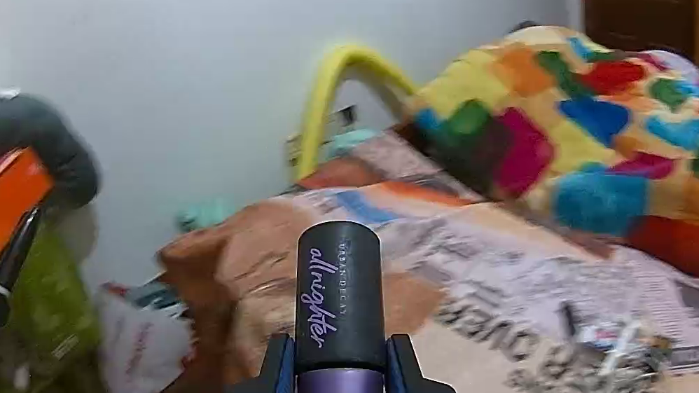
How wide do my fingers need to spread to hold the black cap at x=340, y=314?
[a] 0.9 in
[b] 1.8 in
[a] 0.9 in
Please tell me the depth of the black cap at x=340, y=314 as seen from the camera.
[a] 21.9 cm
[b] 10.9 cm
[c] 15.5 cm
[b] 10.9 cm
